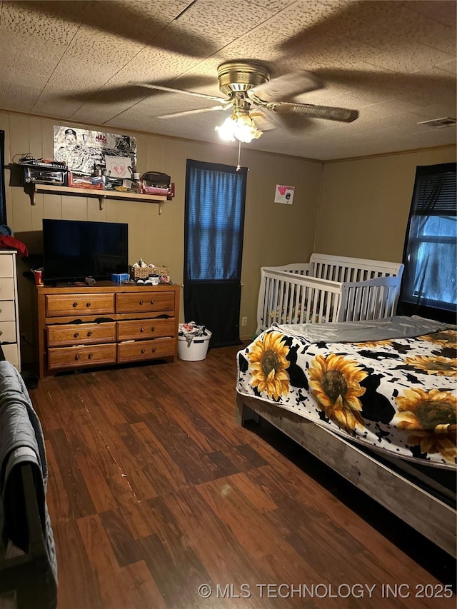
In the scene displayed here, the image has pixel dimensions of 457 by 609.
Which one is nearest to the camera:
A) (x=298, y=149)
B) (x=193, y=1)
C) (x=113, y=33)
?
(x=193, y=1)

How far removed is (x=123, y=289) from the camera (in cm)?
362

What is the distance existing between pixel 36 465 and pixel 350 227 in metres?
4.29

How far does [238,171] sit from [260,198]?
16.6 inches

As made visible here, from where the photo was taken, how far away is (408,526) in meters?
1.97

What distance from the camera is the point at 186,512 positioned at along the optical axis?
6.52 ft

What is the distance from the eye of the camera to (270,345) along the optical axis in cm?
262

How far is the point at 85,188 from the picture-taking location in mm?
3590

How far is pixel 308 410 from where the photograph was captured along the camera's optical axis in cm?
232

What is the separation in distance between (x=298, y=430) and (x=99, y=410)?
1476 mm

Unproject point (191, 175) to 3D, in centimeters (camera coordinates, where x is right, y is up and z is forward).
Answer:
(-38, 134, 420)

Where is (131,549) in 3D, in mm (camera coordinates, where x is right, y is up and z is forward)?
(-422, -1061, 1750)

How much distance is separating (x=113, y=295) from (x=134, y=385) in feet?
2.64

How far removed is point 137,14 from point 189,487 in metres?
2.22

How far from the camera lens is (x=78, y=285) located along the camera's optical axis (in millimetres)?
3527

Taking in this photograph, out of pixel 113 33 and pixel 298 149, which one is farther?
pixel 298 149

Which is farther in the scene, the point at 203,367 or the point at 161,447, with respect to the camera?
the point at 203,367

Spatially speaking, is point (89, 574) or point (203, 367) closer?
point (89, 574)

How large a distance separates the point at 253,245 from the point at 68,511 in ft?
11.2

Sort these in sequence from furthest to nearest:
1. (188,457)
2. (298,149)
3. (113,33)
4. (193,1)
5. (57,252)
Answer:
(298,149) → (57,252) → (188,457) → (113,33) → (193,1)

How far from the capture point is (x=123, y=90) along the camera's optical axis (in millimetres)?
2596

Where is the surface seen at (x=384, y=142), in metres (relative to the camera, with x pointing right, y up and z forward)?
(1.40, 1.45, 3.62)

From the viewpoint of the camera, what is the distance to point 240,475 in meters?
2.29
